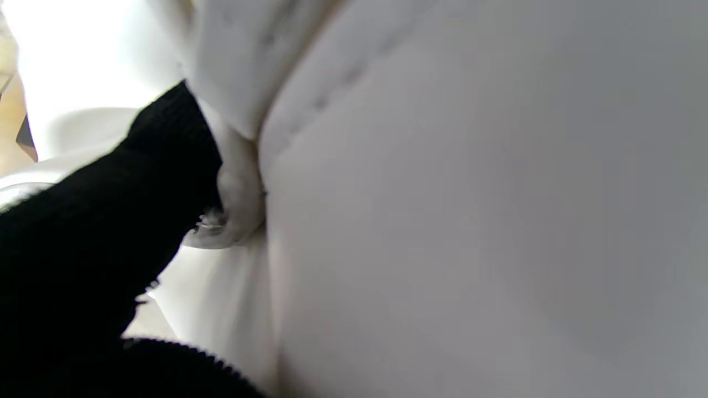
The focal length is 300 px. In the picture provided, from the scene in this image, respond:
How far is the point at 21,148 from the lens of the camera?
0.70 metres
